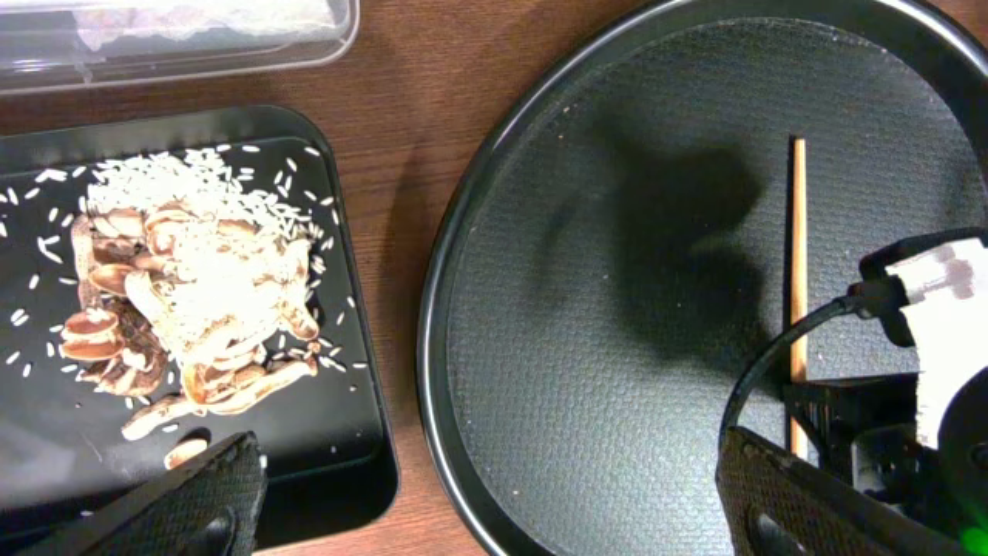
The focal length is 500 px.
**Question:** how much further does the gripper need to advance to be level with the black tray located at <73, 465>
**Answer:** 0.103 metres

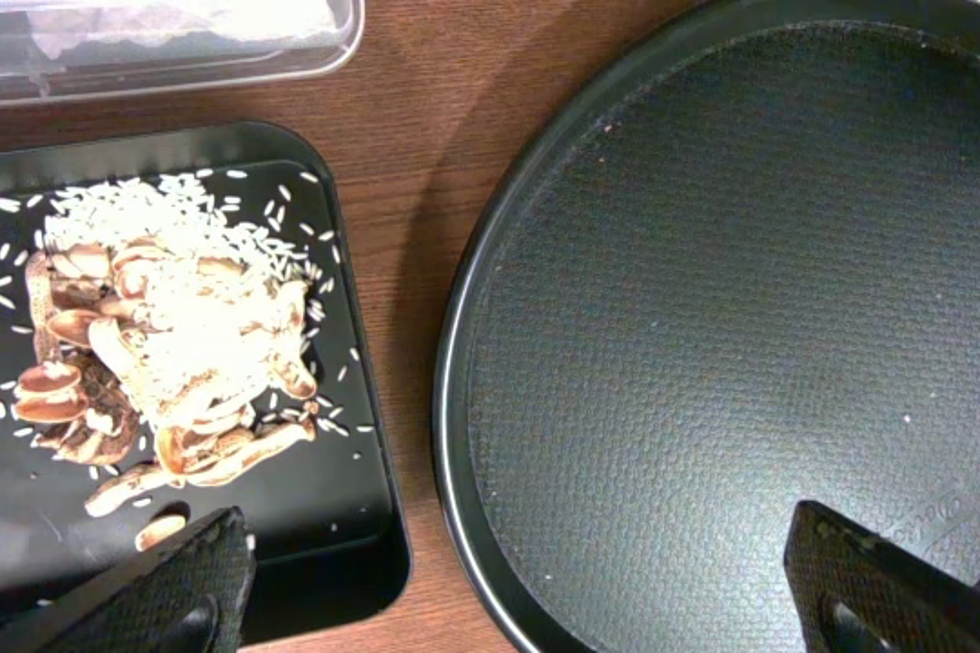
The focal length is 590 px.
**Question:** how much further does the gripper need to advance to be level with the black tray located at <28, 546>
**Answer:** 0.103 metres

